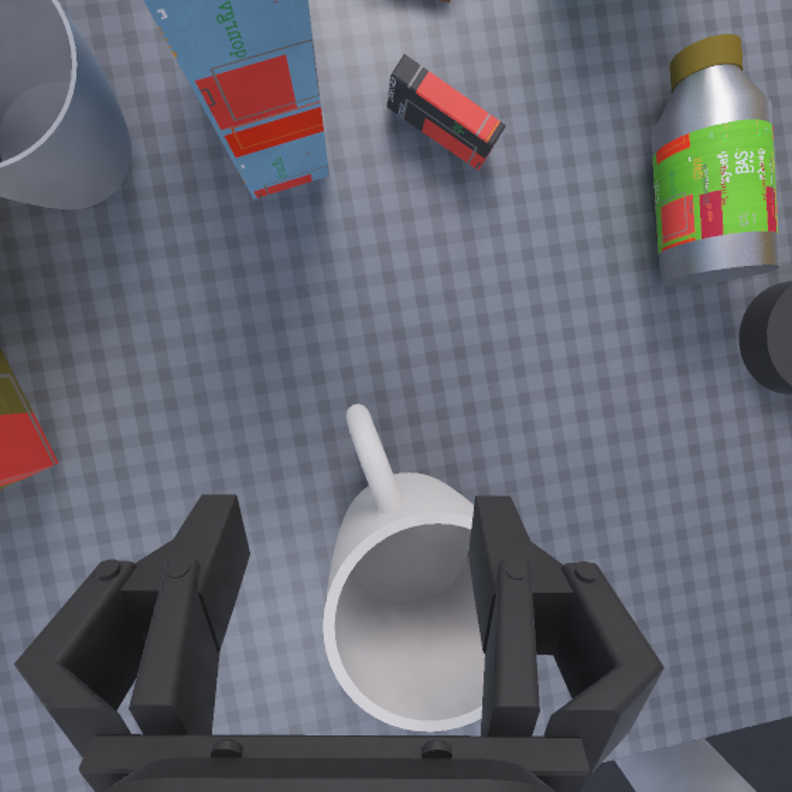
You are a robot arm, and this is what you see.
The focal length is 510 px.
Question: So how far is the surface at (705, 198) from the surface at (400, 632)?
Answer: 24.4 cm

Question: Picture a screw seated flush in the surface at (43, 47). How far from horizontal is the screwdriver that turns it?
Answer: 11 deg

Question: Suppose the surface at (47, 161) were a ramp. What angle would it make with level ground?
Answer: 87 deg

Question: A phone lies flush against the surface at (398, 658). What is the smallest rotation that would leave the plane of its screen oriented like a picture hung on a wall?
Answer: 1 deg

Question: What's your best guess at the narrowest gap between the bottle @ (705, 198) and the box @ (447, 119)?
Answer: 7.8 cm

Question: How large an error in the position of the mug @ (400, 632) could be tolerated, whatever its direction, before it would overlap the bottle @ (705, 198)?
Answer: 14.7 cm

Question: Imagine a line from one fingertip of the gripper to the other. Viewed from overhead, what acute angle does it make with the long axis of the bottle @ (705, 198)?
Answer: 85 deg

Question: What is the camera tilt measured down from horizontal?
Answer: 85 deg

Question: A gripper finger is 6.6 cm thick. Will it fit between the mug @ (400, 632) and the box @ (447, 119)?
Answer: Yes

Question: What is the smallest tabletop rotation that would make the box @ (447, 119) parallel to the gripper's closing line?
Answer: 32 deg

